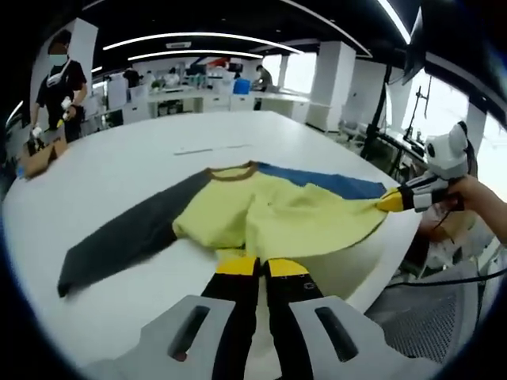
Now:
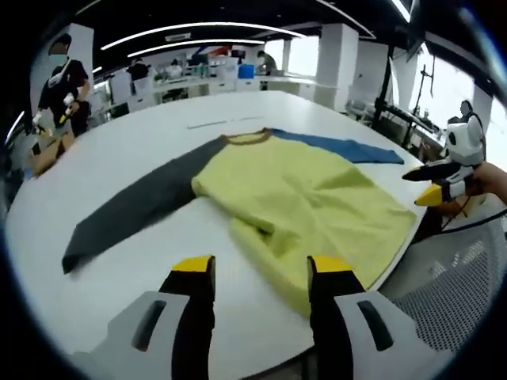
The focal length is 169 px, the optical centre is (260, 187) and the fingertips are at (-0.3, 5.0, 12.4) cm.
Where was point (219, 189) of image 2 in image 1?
[200, 230]
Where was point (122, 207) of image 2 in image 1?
[110, 239]
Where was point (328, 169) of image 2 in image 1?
[309, 210]
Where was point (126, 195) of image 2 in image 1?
[114, 226]
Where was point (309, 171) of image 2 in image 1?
[290, 212]
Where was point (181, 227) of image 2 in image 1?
[164, 268]
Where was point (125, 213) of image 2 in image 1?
[113, 247]
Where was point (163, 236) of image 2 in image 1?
[148, 275]
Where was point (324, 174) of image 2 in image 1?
[304, 216]
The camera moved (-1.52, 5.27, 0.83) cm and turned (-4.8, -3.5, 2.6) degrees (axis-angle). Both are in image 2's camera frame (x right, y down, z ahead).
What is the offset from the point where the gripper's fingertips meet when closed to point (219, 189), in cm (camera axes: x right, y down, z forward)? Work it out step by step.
Same point in image 1: (200, 230)
Lens distortion: too large to triangulate
Depth by eye ≈ 26.6 cm
Right of the camera = (x - centre x) * depth / focal length = (219 - 260) * 26.6 / 169 = -6.5 cm
Down from the camera = (y - centre y) * depth / focal length = (189 - 187) * 26.6 / 169 = 0.3 cm
From the fingertips = (right, down, depth) - fingertips = (-6.5, 0.3, 26.6) - (-0.3, 5.0, 12.4) = (-6.2, -4.7, 14.2) cm
Between the fingers? no
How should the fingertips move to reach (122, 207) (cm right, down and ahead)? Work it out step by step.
Same point in image 1: (110, 239)
Lens distortion: too large to triangulate
Depth by eye ≈ 21.4 cm
Right of the camera ≈ -23.4 cm
Down from the camera ≈ 3.3 cm
From the fingertips = (right, down, depth) - fingertips = (-23.4, 3.3, 21.4) - (-0.3, 5.0, 12.4) = (-23.1, -1.7, 9.0) cm
Between the fingers? no
